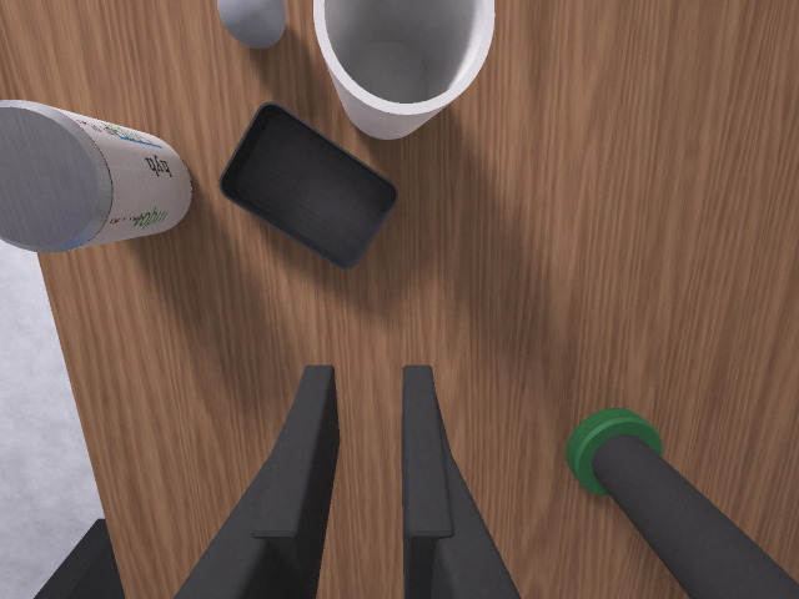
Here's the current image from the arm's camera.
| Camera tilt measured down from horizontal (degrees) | 74 |
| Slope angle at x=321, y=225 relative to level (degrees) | 0 |
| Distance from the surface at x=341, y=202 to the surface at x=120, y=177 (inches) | 5.8 |
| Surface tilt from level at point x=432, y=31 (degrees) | 88 |
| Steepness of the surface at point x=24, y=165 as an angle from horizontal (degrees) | 0 |
